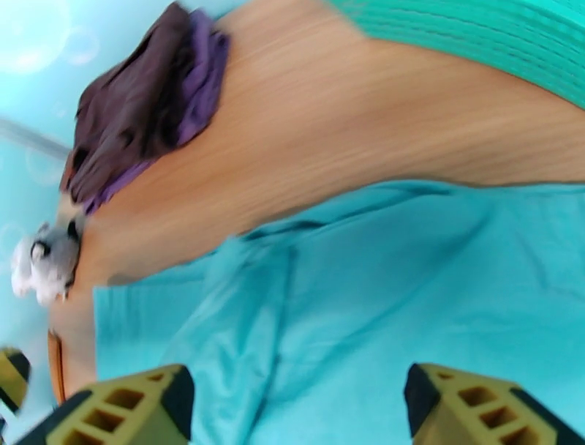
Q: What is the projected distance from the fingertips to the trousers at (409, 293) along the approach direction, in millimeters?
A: Moving straight along its axis, the tool tip reaches the level of the trousers at (409, 293) after 74 mm.
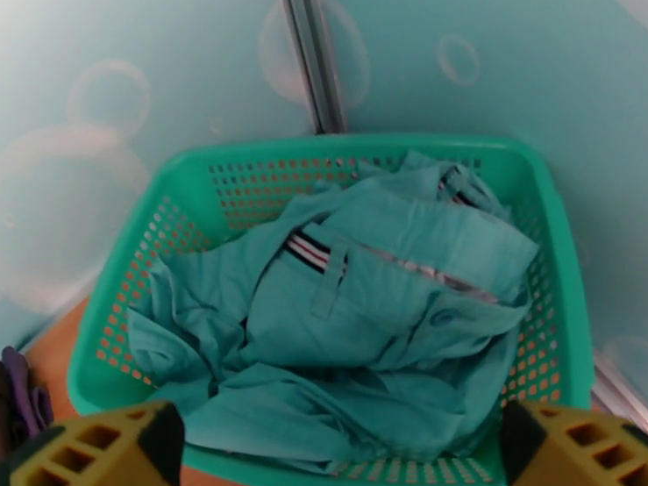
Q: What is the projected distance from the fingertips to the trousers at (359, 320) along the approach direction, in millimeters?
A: Moving straight along its axis, the tool tip reaches the level of the trousers at (359, 320) after 127 mm.
